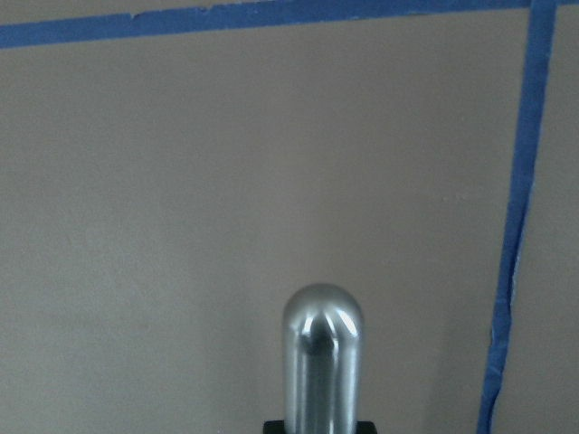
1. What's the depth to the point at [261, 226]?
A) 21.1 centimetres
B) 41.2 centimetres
A)
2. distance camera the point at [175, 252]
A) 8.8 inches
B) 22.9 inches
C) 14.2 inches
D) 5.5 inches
A)
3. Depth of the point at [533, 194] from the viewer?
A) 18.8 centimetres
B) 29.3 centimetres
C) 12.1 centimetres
A)
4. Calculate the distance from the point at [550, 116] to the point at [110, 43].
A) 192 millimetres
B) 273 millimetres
A)
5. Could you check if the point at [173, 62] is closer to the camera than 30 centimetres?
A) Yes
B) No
A)
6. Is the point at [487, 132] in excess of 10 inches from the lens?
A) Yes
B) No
B)
